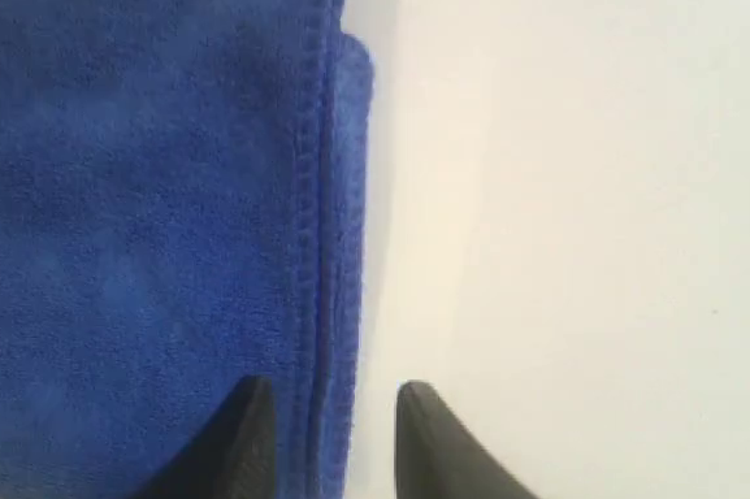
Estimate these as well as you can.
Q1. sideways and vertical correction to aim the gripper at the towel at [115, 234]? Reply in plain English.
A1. 0.058m to the left and 0.016m up, then it's aligned.

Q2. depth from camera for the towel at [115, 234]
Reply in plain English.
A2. Roughly 0.176m from the viewpoint.

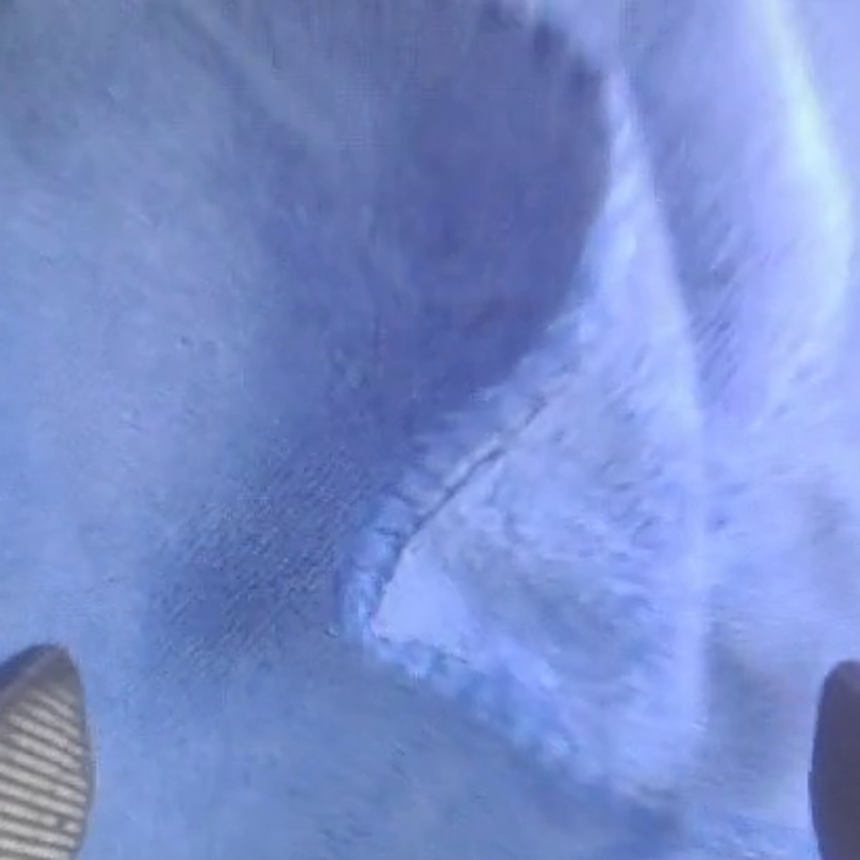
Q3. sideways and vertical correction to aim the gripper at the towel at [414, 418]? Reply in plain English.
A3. 0.004m to the left and 0.029m up, then it's aligned.

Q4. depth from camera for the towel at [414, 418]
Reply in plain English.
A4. Roughly 0.137m from the viewpoint.

